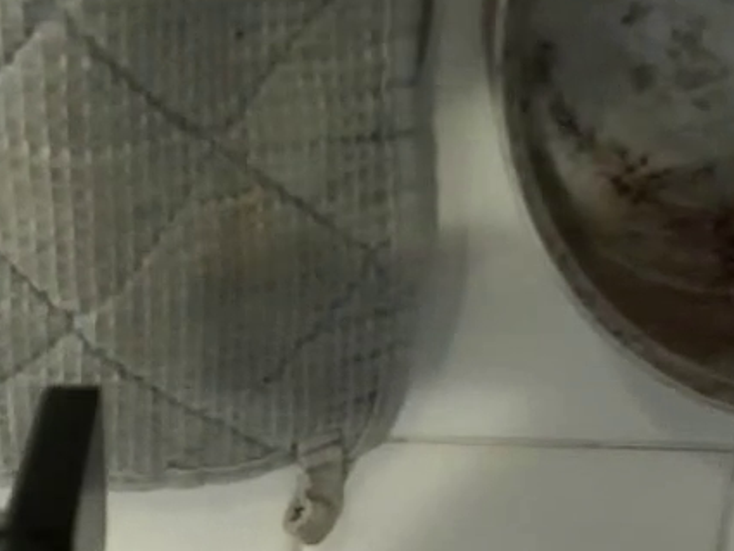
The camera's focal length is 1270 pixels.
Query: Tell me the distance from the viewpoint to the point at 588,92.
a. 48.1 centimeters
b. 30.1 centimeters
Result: b
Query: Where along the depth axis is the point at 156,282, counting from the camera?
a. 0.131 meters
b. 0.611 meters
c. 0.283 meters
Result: c
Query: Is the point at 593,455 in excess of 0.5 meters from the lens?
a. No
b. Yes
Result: a
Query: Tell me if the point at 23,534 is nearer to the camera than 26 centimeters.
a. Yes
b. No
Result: a
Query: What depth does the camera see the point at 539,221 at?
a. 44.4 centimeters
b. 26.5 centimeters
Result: b
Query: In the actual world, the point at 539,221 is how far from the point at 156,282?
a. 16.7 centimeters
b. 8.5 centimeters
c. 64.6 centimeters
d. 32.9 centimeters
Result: b
